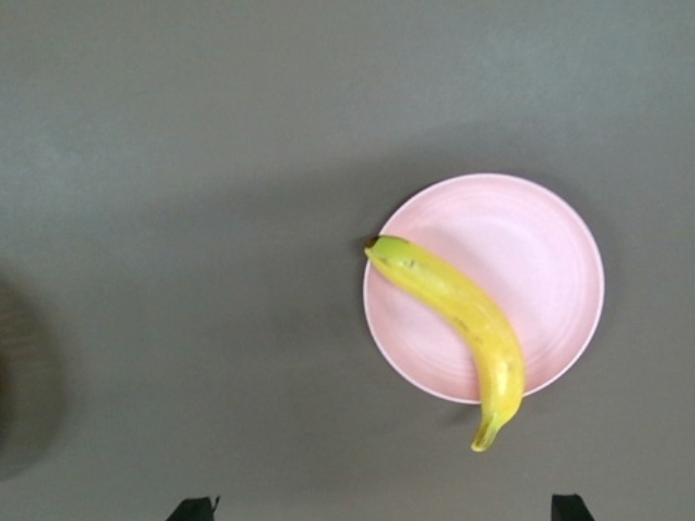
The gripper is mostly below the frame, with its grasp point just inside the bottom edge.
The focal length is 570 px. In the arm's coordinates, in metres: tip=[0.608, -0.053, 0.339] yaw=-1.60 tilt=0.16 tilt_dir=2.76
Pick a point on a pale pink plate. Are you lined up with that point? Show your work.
Pale pink plate: at (498, 226)
Spot straight below the gripper: (424, 275)
Error right in the image ≈ 0.060 m
Error up in the image ≈ 0.032 m
Image right, in the arm's axes = (cos(yaw), sin(yaw)) = (cos(-1.60), sin(-1.60)) = (-0.029, -1.000)
Image up, in the arm's axes = (-sin(yaw), cos(yaw)) = (1.000, -0.029)
Move = error right × image right + error up × image up = 0.060 × (-0.029, -1.000) + 0.032 × (1.000, -0.029) = (0.030, -0.061) m
Target = tip + move = (0.608, -0.053) + (0.030, -0.061) = (0.638, -0.114) m
Length of the move = √(0.030² + (-0.061)²) = 0.068 m
Lined up (within 0.02 m)? 0.068 ≥ 0.02, so no
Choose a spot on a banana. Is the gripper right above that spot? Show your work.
Banana: at (415, 270)
Spot straight below the gripper: (424, 275)
Error right in the image ≈ -0.007 m
Error up in the image ≈ 0.004 m
Image right, in the arm's axes = (cos(yaw), sin(yaw)) = (cos(-1.60), sin(-1.60)) = (-0.029, -1.000)
Image up, in the arm's axes = (-sin(yaw), cos(yaw)) = (1.000, -0.029)
Move = error right × image right + error up × image up = -0.007 × (-0.029, -1.000) + 0.004 × (1.000, -0.029) = (0.004, 0.007) m
Target = tip + move = (0.608, -0.053) + (0.004, 0.007) = (0.612, -0.046) m
Length of the move = √(0.004² + 0.007²) = 0.008 m
Lined up (within 0.02 m)? 0.008 < 0.02, so yes
